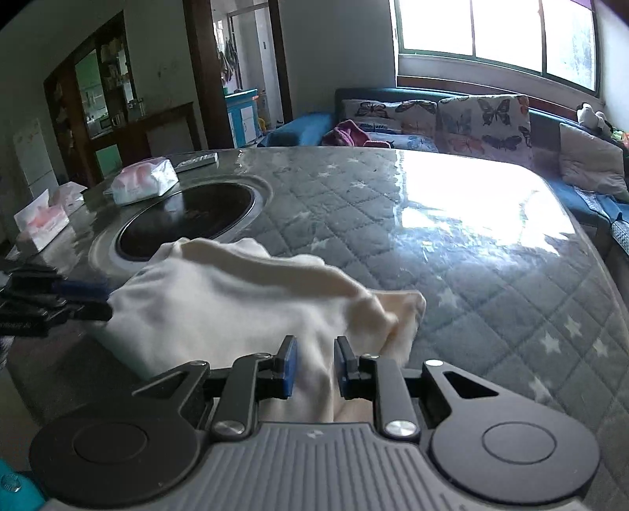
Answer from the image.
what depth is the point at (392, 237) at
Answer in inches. The depth is 12.1 inches.
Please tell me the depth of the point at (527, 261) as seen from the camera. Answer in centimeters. 25.4 centimeters.
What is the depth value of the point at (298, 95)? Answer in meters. The depth is 1.840 meters.
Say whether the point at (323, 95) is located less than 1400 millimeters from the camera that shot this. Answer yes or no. no
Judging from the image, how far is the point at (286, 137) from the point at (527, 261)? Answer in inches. My estimate is 50.1 inches.
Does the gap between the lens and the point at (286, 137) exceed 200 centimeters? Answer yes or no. no
